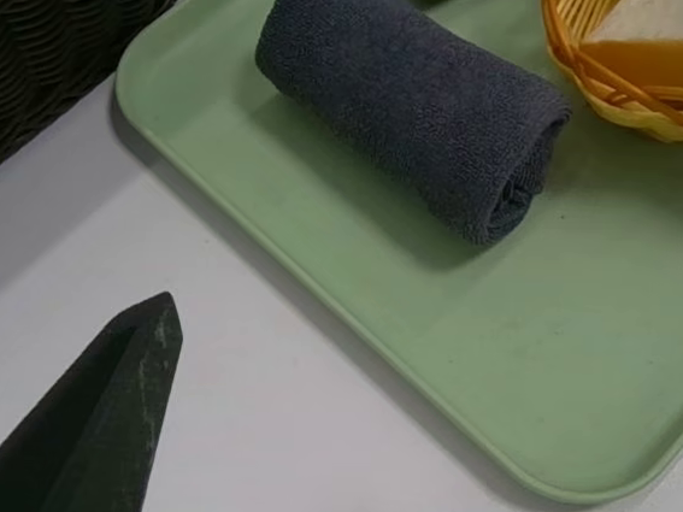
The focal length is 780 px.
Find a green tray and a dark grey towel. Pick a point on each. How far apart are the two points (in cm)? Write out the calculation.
Green tray: at (567, 334), depth ≈ 27.7 cm
Dark grey towel: at (434, 105), depth ≈ 25.8 cm
Offset in the image plane ≈ 9.0 cm
Depth offset = 27.7 − 25.8 = 1.9 cm
Total distance = √(offset in the image plane² + depth offset²) = √(9.0² + 1.9²) = 9.2 cm
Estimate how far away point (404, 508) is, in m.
0.26
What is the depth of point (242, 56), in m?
0.33
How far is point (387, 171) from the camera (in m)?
0.28
